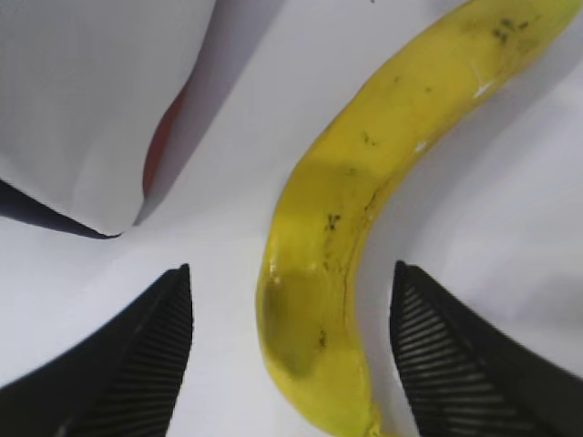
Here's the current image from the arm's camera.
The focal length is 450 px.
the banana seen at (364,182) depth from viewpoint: 15 cm.
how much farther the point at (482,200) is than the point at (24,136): 7 cm.
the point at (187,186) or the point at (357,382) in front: The point at (357,382).
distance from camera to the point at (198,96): 20 cm.
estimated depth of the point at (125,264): 19 cm.
